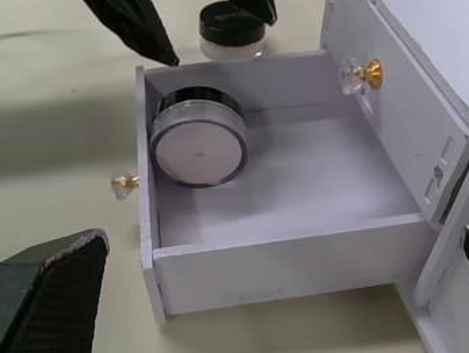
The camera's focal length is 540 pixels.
Input: Is the compact @ (198, 126)'s width under 0.08 m? Reply YES or NO.
Output: YES
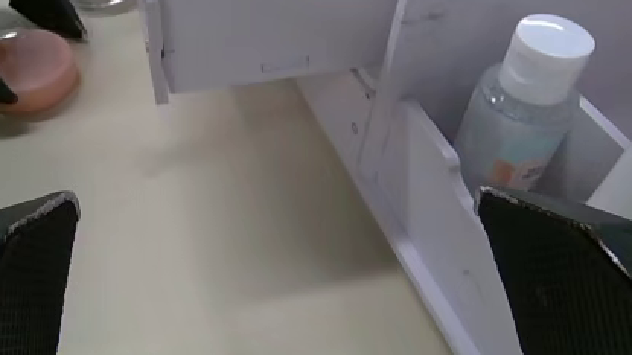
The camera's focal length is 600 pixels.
Input: Is the white cap @ (549, 52)'s width under 0.01 m? Reply YES or NO.
Output: NO
